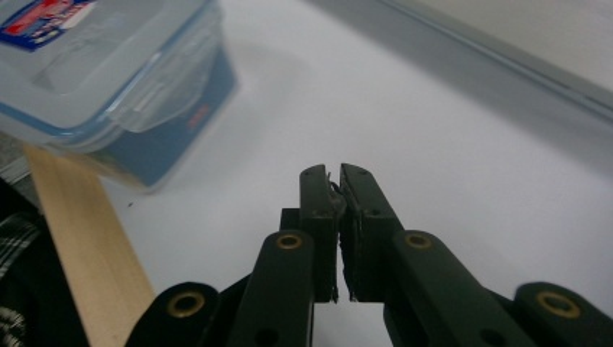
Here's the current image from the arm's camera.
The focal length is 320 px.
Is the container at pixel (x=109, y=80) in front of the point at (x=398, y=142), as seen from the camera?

Yes

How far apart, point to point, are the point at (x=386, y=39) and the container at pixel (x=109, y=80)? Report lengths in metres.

0.193

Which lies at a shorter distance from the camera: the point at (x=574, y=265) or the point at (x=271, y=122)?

point at (x=574, y=265)

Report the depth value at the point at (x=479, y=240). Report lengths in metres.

0.160

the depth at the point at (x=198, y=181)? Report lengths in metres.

0.199

